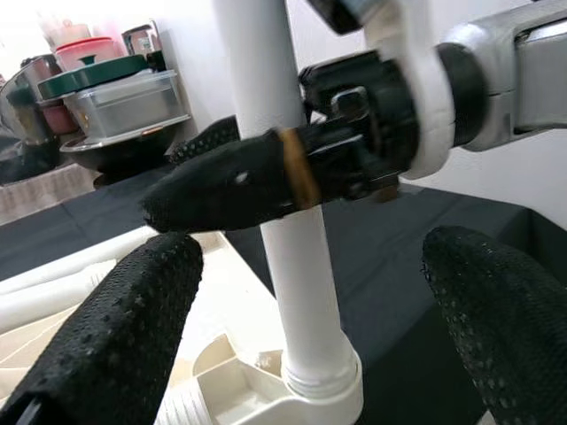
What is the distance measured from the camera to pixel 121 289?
67 mm

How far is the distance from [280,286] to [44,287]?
0.309 meters

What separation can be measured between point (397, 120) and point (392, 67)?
0.90 inches

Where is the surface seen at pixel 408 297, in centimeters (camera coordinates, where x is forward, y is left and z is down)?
(31.9, -10.9, 7.7)

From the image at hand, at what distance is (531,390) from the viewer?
0.062m

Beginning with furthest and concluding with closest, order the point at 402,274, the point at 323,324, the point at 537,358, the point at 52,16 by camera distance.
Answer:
the point at 52,16
the point at 402,274
the point at 323,324
the point at 537,358

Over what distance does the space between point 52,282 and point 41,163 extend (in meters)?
0.832

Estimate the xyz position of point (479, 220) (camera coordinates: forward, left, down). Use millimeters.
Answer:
(423, -229, 12)

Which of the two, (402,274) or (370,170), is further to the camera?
(402,274)

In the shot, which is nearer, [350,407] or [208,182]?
[208,182]

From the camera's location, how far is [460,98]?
141 millimetres

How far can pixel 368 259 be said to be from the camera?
1.272ft

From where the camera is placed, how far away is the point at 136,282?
69 mm

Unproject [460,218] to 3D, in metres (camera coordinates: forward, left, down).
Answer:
(0.437, -0.212, 0.009)

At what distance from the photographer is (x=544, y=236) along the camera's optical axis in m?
0.427

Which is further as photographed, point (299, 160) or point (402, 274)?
point (402, 274)

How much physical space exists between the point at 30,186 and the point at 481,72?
3.891 feet

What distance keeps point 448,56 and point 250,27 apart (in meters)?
0.081

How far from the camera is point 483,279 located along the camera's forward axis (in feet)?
0.244

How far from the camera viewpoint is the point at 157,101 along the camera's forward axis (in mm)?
930

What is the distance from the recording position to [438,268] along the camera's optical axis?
0.091 m

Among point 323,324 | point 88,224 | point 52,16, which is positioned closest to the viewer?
point 323,324

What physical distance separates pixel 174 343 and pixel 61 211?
795 mm
